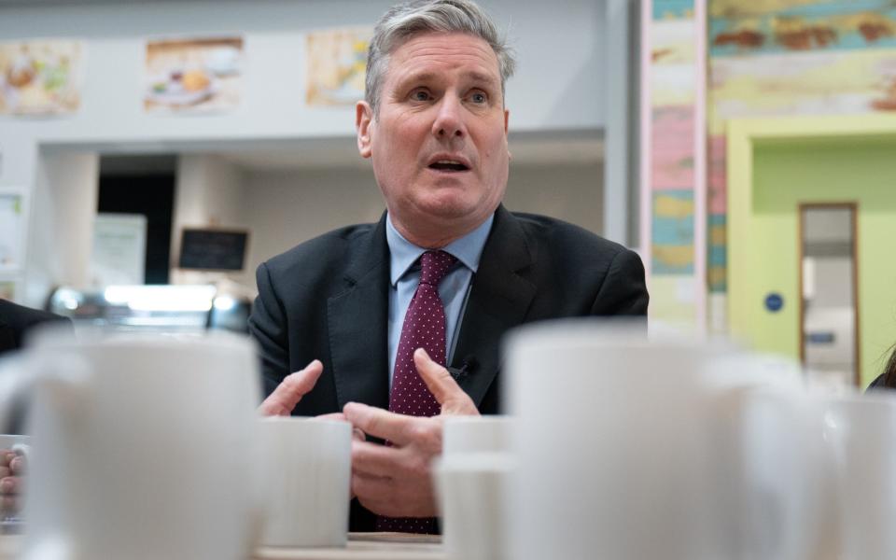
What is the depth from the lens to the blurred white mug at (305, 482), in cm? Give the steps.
Edge pixels: (305, 417), (305, 547)
True size parallel to the image plane ≈ 9.3 cm
Size in the image = 547 − 417 = 130 px
Focal length ≈ 1080 px
Depth = focal length × true size / size in the image = 1080 × 9.3 / 130 = 77.3 cm
